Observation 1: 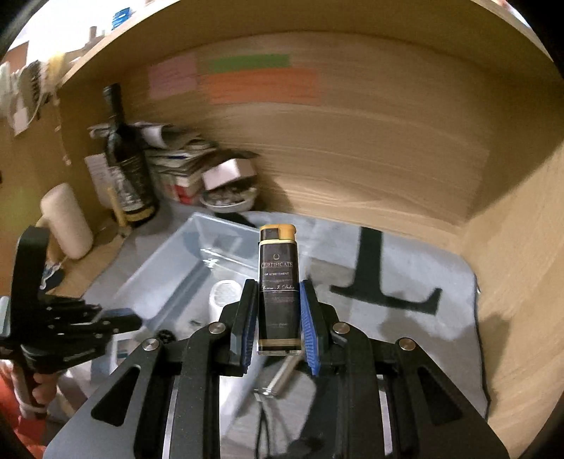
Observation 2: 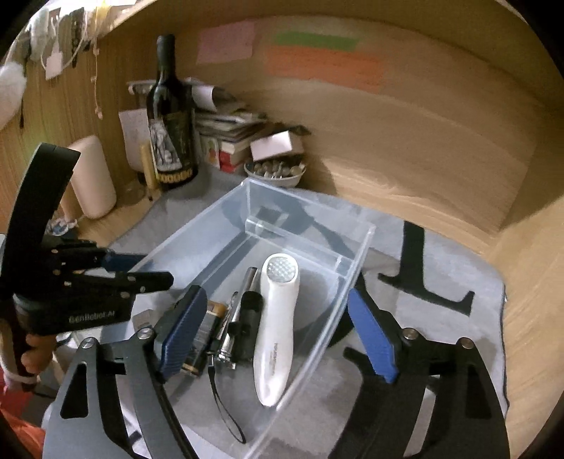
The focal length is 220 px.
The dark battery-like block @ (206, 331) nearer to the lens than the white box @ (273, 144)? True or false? True.
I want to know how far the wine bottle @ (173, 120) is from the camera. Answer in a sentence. The distance from the camera to the wine bottle @ (173, 120) is 26.0cm.
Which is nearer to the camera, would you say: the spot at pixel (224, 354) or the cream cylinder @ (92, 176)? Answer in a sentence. For the spot at pixel (224, 354) versus the cream cylinder @ (92, 176), closer to the camera is the spot at pixel (224, 354).
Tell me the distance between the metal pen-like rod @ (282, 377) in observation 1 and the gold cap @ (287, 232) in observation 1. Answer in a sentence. The segment joining the metal pen-like rod @ (282, 377) in observation 1 and the gold cap @ (287, 232) in observation 1 has a length of 16.1cm.
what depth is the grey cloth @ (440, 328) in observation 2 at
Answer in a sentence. From the lens, the grey cloth @ (440, 328) in observation 2 is about 19.5cm away.
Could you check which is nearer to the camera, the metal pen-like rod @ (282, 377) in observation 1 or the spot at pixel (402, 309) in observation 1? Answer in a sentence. Between the metal pen-like rod @ (282, 377) in observation 1 and the spot at pixel (402, 309) in observation 1, the lens is nearest to the metal pen-like rod @ (282, 377) in observation 1.
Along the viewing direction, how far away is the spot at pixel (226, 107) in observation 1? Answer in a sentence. The spot at pixel (226, 107) in observation 1 lies at roughly 35.5cm from the camera.
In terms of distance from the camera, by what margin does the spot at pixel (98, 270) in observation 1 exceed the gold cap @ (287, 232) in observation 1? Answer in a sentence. The extra depth of the spot at pixel (98, 270) in observation 1 over the gold cap @ (287, 232) in observation 1 is 17.1cm.
